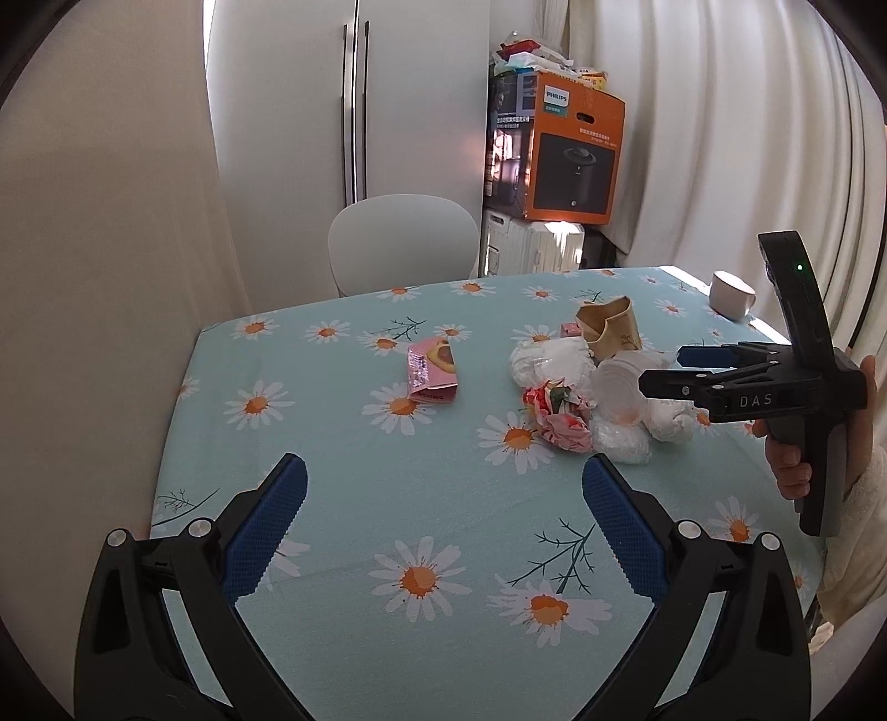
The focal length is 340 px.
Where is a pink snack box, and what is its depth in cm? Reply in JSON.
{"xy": [429, 359], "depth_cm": 30.2}
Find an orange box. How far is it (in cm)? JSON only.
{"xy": [555, 131], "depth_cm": 88.7}
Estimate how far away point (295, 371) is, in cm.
32.1
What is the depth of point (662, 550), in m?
0.06
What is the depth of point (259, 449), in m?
0.24
